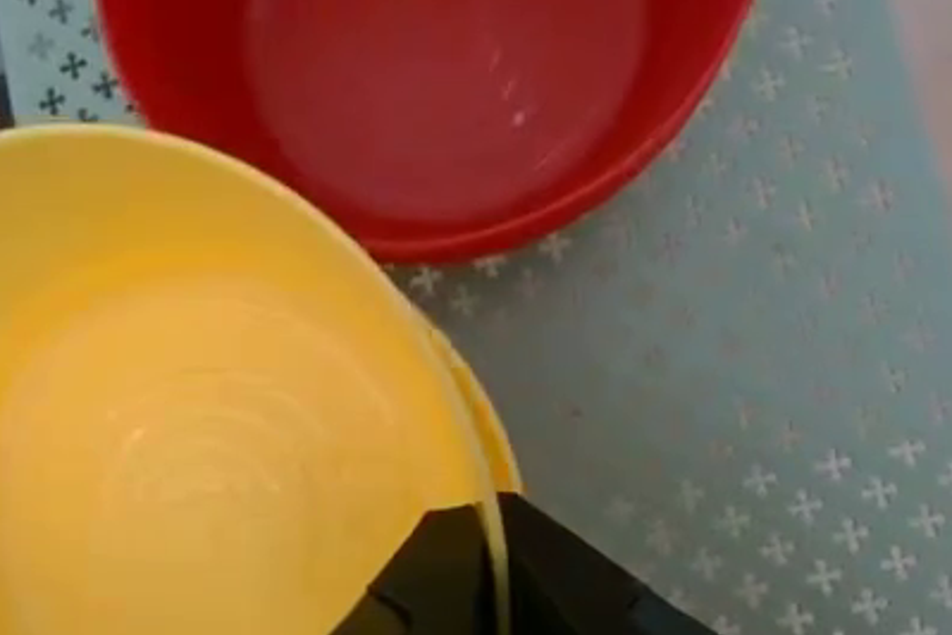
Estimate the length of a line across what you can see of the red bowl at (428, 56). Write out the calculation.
Physical size ≈ 9.8 cm
Edge pixels: (137, 106), (695, 106)
Size in the image = 695 - 137 = 558 px
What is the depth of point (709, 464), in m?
0.175
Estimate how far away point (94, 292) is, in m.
0.134
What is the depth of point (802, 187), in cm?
17.4
